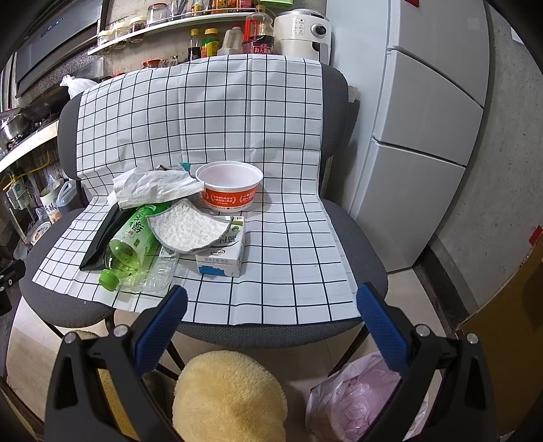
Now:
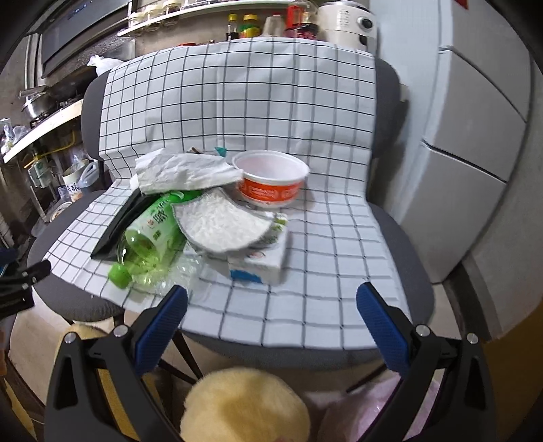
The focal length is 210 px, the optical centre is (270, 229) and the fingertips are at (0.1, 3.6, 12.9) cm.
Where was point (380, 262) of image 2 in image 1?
[330, 250]
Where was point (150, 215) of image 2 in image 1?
[130, 226]
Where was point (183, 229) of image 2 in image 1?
[157, 236]
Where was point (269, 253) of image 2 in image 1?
[229, 249]
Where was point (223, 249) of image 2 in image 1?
[191, 250]
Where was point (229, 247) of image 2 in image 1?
[195, 248]
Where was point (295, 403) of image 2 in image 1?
[269, 381]
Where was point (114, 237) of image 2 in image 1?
[100, 248]
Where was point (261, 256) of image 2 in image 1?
[222, 253]
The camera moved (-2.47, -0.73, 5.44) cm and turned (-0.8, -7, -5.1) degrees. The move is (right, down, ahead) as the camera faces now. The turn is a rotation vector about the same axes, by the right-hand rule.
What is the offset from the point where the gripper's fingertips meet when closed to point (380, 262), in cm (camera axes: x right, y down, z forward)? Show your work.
In image 1: (330, 250)
Lens distortion: too large to triangulate
Depth by eye ≈ 29.6 cm
Right of the camera ≈ 17.2 cm
Down from the camera ≈ 5.1 cm
Offset = (right, down, depth) - fingertips = (17.2, 5.1, 29.6) - (0.1, 3.6, 12.9) = (17.1, 1.5, 16.7) cm
Between the fingers? no
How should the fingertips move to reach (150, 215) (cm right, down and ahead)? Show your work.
In image 1: (130, 226)
Lens distortion: too large to triangulate
Depth by eye ≈ 25.0 cm
Right of the camera ≈ -16.2 cm
Down from the camera ≈ -2.0 cm
Offset = (right, down, depth) - fingertips = (-16.2, -2.0, 25.0) - (0.1, 3.6, 12.9) = (-16.3, -5.6, 12.1) cm
Between the fingers? no
